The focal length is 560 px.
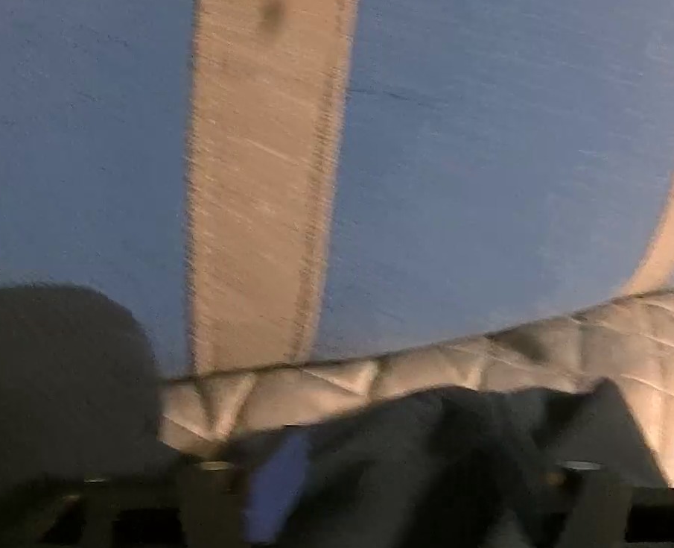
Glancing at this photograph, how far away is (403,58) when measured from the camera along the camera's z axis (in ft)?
0.465

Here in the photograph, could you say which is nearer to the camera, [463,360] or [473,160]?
[473,160]

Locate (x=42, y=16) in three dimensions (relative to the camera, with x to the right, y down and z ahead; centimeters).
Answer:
(-7.2, -6.1, 10.6)

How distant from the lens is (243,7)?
12.2cm

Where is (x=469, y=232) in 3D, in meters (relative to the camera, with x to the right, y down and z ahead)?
(0.044, -0.014, 0.178)

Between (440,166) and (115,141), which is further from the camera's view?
(440,166)

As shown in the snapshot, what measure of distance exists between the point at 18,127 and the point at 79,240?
0.034 metres

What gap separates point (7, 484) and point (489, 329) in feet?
0.593

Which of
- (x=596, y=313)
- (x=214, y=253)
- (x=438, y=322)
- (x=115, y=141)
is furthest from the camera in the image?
(x=596, y=313)

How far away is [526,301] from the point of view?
0.685ft

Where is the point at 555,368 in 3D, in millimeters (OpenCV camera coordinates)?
(95, 41, 223)

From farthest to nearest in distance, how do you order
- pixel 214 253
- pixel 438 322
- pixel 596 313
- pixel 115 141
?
pixel 596 313 > pixel 438 322 > pixel 214 253 > pixel 115 141

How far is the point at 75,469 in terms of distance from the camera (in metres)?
0.125

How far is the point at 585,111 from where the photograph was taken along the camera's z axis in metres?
0.169

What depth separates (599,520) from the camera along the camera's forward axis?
0.224 ft

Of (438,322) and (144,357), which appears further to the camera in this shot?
(438,322)

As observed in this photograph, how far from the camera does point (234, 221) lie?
0.489ft

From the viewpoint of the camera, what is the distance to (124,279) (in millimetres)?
145

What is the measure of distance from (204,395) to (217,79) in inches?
4.38

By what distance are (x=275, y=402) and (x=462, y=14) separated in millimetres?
145

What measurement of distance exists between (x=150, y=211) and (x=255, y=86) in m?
0.042

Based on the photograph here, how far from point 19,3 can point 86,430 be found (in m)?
0.107

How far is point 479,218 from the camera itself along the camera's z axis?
0.581ft
